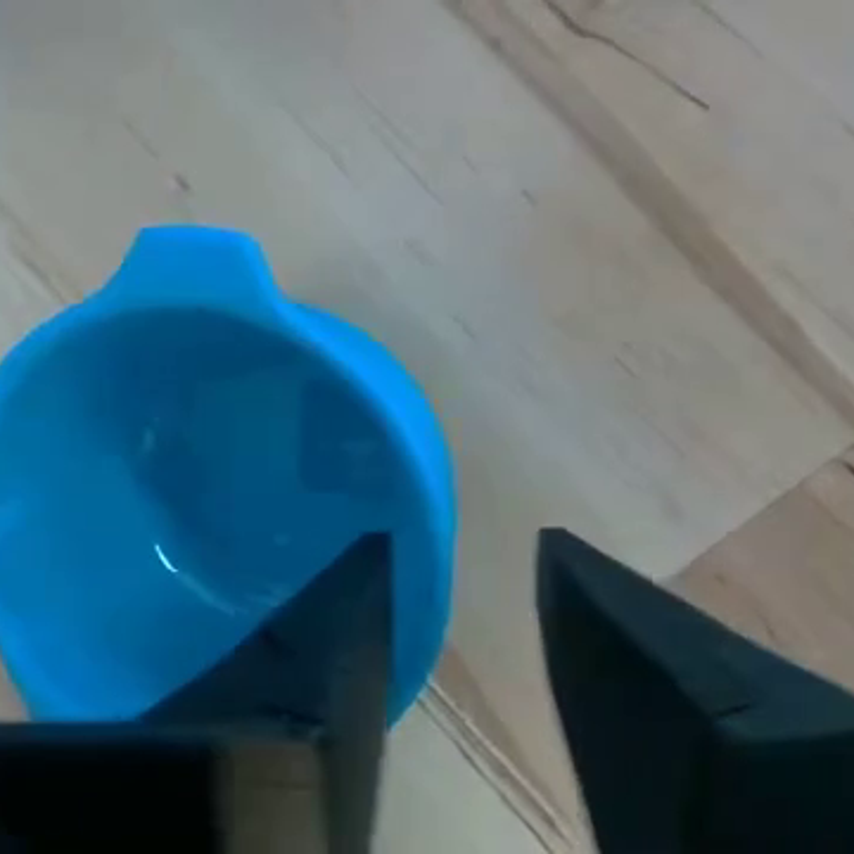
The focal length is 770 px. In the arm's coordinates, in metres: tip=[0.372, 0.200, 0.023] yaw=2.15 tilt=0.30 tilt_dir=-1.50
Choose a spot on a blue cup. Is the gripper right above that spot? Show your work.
Blue cup: at (205, 437)
Going straight down, the gripper lands at: (503, 502)
Offset right in the picture ≈ -0.052 m
Offset up in the picture ≈ 0.010 m
Picture right, in the arm's axes = (cos(yaw), sin(yaw)) = (cos(2.15), sin(2.15)) = (-0.547, 0.837)
Picture up, in the arm's axes = (-sin(yaw), cos(yaw)) = (-0.837, -0.547)
Move = offset right × picture right + offset up × picture up = -0.052 × (-0.547, 0.837) + 0.010 × (-0.837, -0.547) = (0.020, -0.049) m
New position = tip + move = (0.372, 0.200) + (0.020, -0.049) = (0.392, 0.151) m
Distance to move = √(0.020² + (-0.049)²) = 0.053 m
Lined up (within 0.02 m)? 0.053 ≥ 0.02, so no
